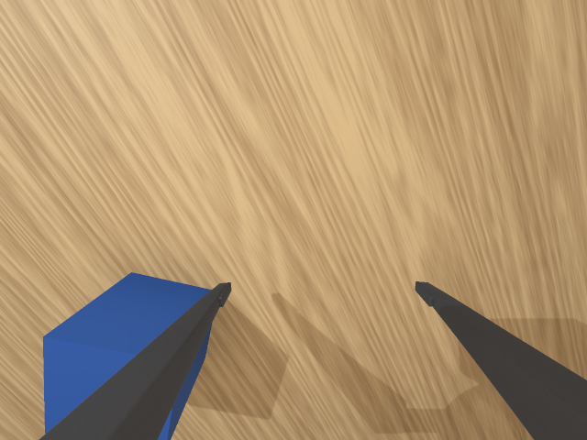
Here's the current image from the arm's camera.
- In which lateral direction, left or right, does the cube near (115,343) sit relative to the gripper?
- Left
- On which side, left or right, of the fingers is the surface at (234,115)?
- Left
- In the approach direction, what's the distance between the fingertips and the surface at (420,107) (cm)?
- 3.2 cm
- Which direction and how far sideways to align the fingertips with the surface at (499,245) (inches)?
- Right 4.6 in
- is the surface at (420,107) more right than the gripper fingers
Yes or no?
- Yes
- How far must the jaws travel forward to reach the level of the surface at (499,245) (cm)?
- 3.6 cm
